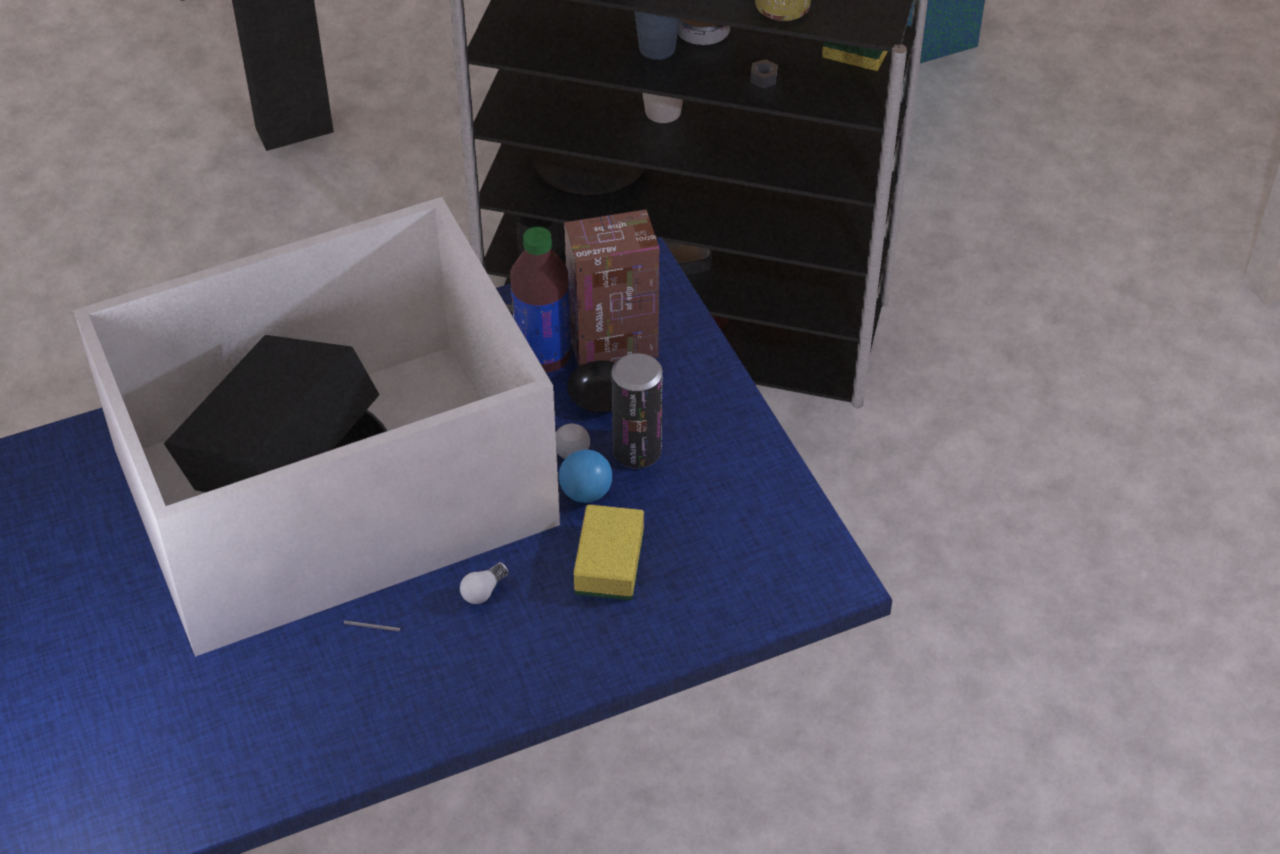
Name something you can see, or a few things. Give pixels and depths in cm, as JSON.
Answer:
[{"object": "ball", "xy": [585, 476], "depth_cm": 216.1}, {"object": "box", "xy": [272, 412], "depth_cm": 205.3}]

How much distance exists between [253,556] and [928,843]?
1.33 meters

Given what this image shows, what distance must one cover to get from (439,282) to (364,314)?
0.09 m

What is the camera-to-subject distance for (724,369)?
233.0 cm

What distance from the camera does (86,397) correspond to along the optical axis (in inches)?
138.92

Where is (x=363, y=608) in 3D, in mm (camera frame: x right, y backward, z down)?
(-284, -2111, 186)

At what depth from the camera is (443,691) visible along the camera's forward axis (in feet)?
6.71

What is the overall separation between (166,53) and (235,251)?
0.61m

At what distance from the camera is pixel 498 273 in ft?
11.49

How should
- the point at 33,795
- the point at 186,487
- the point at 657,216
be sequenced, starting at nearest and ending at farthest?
the point at 33,795 < the point at 186,487 < the point at 657,216

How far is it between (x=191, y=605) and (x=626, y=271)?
0.58 meters

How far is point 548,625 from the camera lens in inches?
82.55

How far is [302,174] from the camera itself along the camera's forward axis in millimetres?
3901

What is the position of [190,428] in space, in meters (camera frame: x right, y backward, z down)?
(-0.456, -2.085, 0.002)

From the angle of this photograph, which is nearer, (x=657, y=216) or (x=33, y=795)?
(x=33, y=795)

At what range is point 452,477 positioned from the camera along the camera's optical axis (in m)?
2.05

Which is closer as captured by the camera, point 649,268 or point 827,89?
point 649,268

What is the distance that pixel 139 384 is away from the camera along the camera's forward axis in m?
2.18
